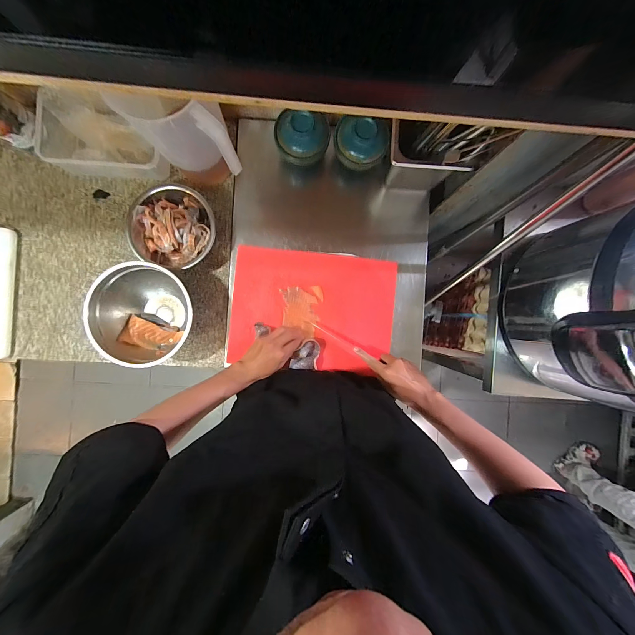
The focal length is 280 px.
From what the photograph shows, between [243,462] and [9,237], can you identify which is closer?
[243,462]

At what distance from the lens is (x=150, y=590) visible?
193 mm

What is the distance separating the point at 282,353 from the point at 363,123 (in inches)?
20.18

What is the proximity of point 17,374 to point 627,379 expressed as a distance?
2.498 m

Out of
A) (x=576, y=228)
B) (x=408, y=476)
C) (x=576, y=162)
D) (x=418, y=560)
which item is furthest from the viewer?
(x=576, y=228)

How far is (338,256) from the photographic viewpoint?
2.159ft

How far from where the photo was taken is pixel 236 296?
0.652 meters

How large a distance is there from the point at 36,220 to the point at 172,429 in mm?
645

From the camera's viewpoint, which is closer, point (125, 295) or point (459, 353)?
point (125, 295)

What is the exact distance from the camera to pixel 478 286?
999mm

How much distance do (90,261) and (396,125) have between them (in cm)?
75.5

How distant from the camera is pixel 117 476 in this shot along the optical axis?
0.984 ft

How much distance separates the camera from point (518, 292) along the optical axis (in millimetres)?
613

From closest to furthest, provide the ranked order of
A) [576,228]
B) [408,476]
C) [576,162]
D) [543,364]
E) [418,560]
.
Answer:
[418,560] < [408,476] < [576,162] < [576,228] < [543,364]

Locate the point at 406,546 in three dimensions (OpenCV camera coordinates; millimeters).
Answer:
(73, 187, 228)

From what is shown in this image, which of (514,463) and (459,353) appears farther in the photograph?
(459,353)

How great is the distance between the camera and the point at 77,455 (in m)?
0.359

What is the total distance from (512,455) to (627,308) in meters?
0.271

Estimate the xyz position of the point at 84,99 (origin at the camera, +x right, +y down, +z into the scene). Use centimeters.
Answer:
(-50.6, -47.3, 60.4)

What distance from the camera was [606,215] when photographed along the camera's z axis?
1.840 ft

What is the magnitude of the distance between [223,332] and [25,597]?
522 mm

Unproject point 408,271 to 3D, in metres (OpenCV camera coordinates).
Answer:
(0.225, -0.114, 0.692)

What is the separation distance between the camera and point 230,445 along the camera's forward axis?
333 millimetres
